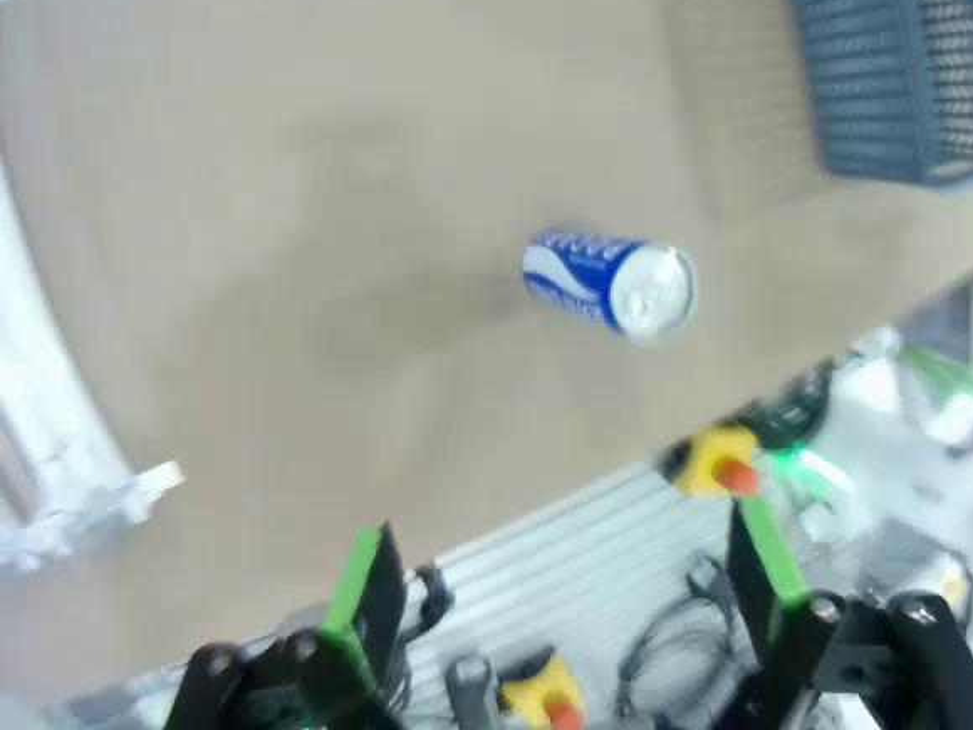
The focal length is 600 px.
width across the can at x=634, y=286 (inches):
1.7
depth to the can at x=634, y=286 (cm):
29.2
